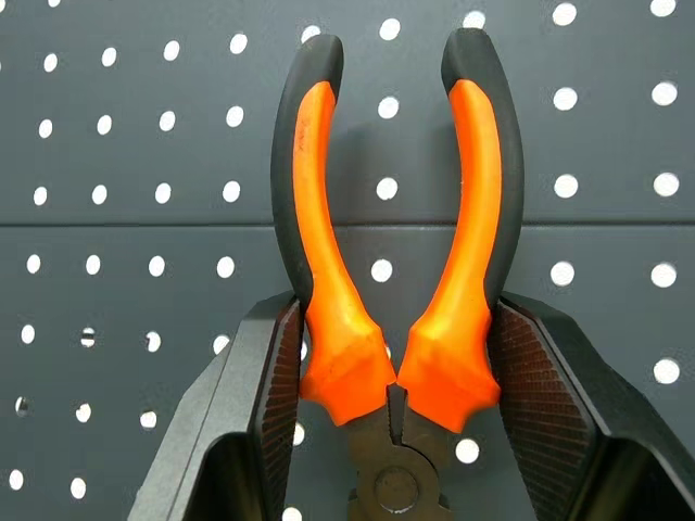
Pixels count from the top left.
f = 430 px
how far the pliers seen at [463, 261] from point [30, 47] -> 189 millimetres
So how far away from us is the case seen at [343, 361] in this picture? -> No case visible
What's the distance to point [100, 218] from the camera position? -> 148 millimetres
